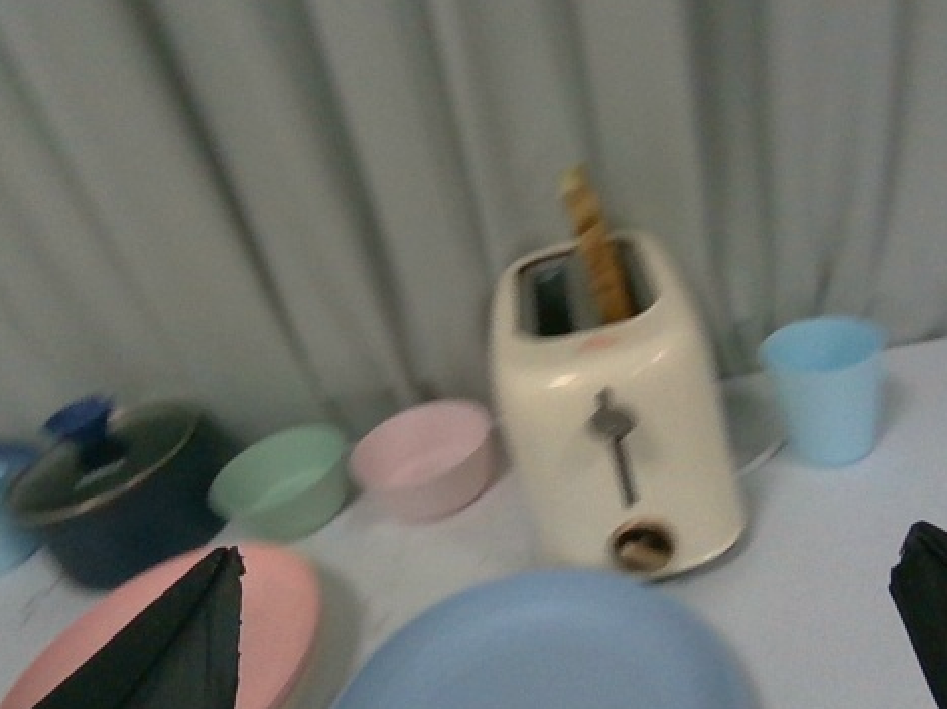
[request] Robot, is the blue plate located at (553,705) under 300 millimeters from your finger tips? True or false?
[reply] false
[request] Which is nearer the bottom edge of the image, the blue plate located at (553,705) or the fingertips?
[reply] the blue plate located at (553,705)
